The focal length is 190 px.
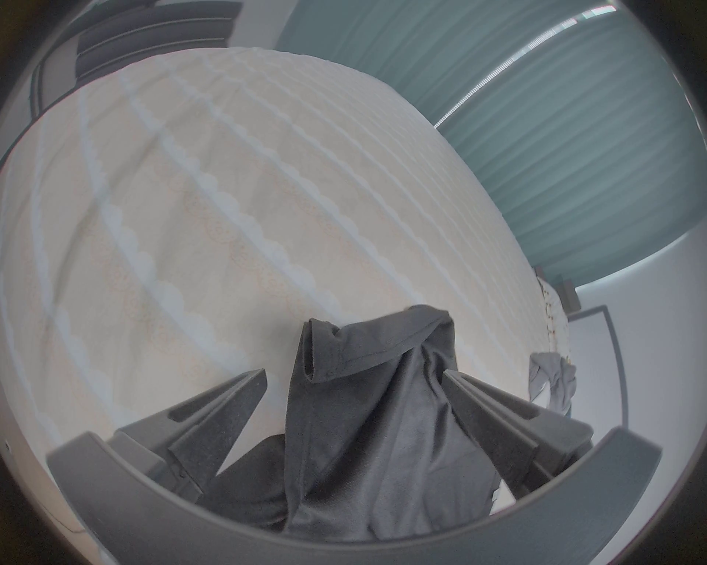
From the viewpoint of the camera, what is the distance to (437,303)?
0.224 meters

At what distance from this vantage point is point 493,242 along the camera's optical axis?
49.6cm

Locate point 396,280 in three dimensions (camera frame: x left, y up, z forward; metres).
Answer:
(-0.046, 0.002, 0.198)

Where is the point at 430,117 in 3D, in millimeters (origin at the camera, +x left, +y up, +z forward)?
(-515, 1093, 964)

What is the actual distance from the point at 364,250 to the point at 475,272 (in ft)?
0.867

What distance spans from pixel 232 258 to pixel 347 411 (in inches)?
5.25

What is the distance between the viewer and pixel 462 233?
353 mm

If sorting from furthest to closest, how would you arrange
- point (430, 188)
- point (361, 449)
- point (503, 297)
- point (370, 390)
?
point (503, 297) → point (430, 188) → point (370, 390) → point (361, 449)

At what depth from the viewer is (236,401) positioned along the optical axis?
6.4 centimetres

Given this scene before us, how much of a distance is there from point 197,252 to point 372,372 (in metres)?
0.153

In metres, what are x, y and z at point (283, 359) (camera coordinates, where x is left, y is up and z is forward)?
(0.046, -0.052, 0.118)

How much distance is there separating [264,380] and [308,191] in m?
0.167

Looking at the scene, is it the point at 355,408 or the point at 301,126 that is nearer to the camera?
the point at 355,408

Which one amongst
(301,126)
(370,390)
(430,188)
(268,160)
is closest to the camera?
(370,390)

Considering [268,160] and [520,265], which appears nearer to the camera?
[268,160]

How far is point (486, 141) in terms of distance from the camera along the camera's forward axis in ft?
2.901

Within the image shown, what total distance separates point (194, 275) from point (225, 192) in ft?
0.243

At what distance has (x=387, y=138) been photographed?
33.8cm

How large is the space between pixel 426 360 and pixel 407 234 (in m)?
0.154

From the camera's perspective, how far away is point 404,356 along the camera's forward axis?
0.503 feet

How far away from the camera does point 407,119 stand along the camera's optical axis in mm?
529

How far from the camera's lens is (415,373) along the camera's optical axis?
0.161 meters

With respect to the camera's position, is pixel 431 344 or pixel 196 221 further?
pixel 431 344
